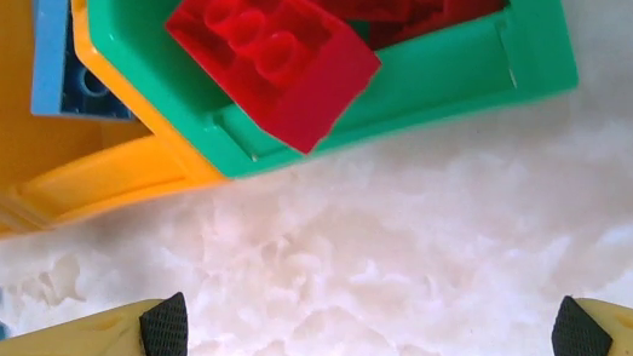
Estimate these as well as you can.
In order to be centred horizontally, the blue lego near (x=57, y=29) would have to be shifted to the right.
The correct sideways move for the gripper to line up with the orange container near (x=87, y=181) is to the left.
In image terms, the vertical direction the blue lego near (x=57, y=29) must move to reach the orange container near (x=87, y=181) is down.
